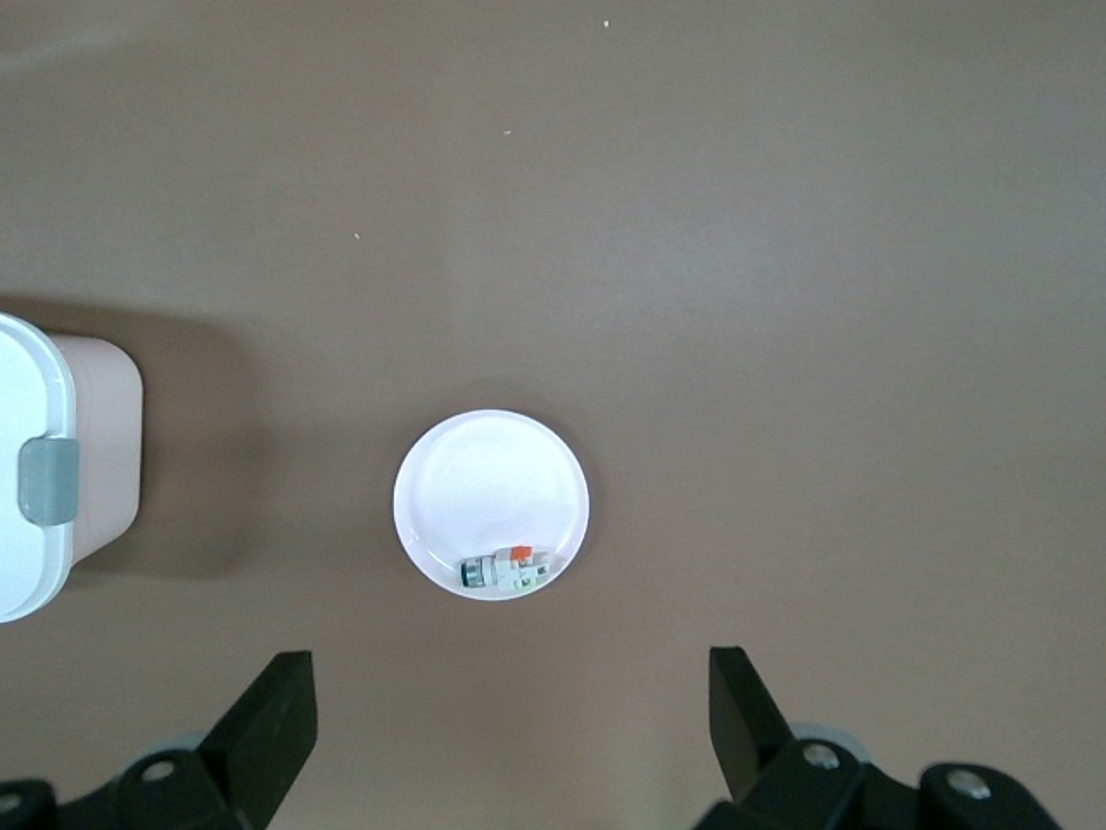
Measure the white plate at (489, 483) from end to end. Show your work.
Physical size: about 18.3 cm
Opposite edges: (394, 504), (588, 504)
Size in pixels = 588 - 394 = 194 px
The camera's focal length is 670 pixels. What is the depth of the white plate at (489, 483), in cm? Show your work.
Distance = focal length * physical size / size in pixels = 670 * 18.3 / 194 = 63.2 cm
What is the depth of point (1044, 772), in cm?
67.9
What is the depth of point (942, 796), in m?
0.093
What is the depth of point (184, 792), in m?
0.098
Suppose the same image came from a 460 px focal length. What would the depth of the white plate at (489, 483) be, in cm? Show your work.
Distance = focal length * physical size / size in pixels = 460 * 18.3 / 194 = 43.4 cm
